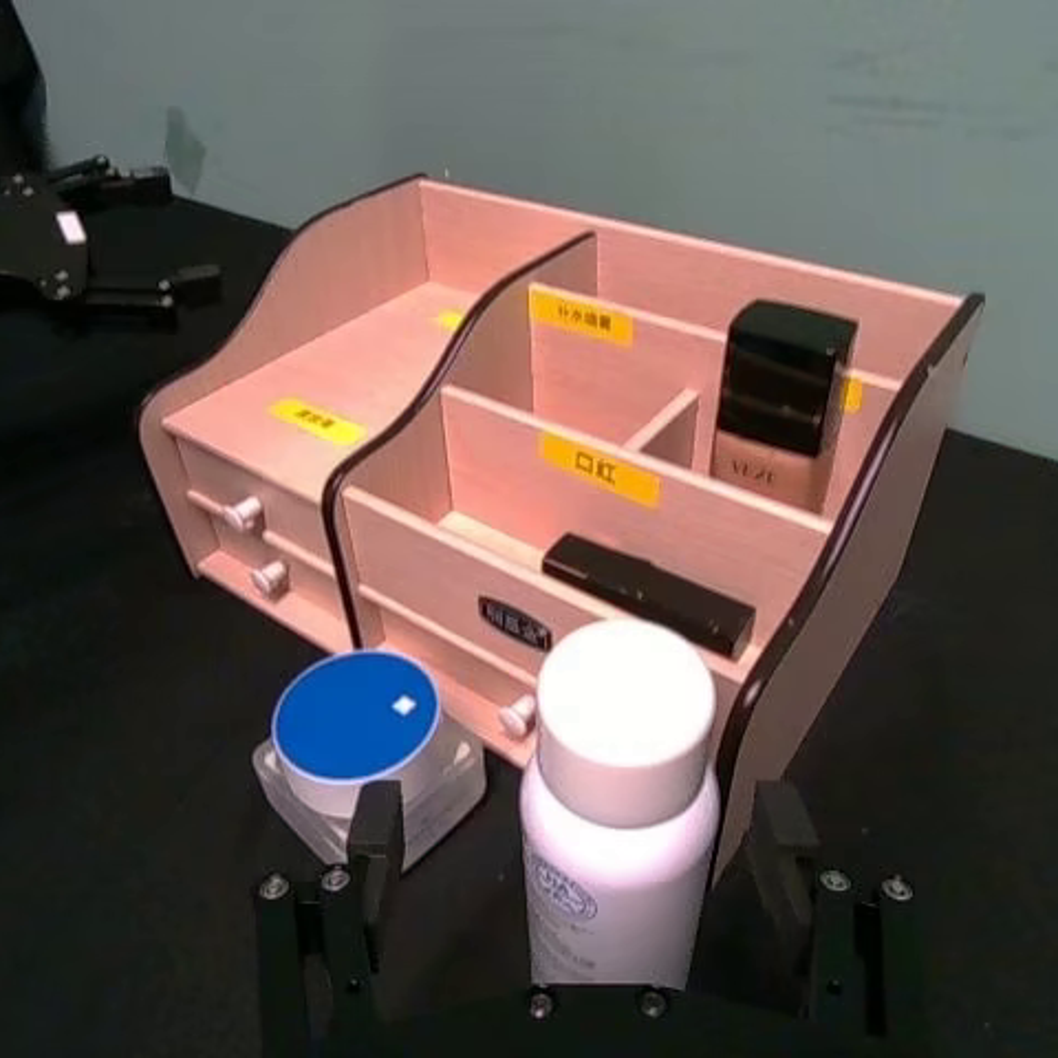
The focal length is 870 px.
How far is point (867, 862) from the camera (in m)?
0.289
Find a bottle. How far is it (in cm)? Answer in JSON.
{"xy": [620, 799], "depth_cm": 16.3}
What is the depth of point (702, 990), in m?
0.265
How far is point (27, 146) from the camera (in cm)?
95.9
